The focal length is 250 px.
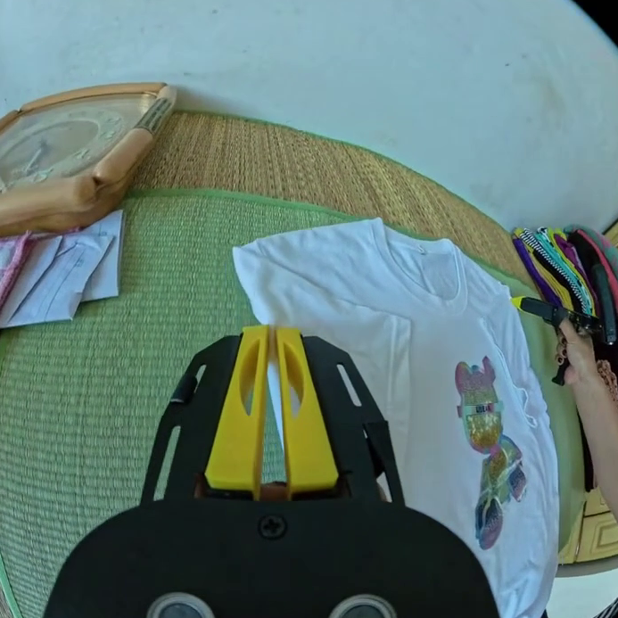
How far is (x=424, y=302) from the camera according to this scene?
0.984 ft

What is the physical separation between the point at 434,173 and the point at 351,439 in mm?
721

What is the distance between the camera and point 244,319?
20.0 centimetres

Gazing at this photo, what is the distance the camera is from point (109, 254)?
170 mm

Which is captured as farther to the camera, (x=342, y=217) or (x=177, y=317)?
(x=342, y=217)

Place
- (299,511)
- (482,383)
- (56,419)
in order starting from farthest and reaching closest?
(482,383), (56,419), (299,511)

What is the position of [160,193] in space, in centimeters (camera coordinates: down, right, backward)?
(-13.5, -16.1, -23.4)

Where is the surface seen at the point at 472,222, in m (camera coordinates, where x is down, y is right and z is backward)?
(-0.231, 0.429, -0.570)

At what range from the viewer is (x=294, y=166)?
0.350m

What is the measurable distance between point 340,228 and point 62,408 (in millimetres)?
323

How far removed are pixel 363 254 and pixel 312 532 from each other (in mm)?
279

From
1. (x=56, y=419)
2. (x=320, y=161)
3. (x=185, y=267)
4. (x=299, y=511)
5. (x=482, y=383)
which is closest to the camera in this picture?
(x=299, y=511)

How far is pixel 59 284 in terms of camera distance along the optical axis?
0.139 meters

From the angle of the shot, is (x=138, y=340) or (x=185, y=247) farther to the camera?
(x=185, y=247)

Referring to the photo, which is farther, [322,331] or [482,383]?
[482,383]

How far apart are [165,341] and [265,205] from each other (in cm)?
19.2

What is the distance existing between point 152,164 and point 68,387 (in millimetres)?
282

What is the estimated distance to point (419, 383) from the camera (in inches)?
9.34

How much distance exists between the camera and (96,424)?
116 millimetres

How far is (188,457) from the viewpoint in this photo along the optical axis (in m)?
0.056

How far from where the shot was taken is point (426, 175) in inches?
22.75

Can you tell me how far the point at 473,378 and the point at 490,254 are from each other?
15.60 inches

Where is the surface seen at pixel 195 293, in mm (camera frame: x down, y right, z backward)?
(-14, -93, -193)
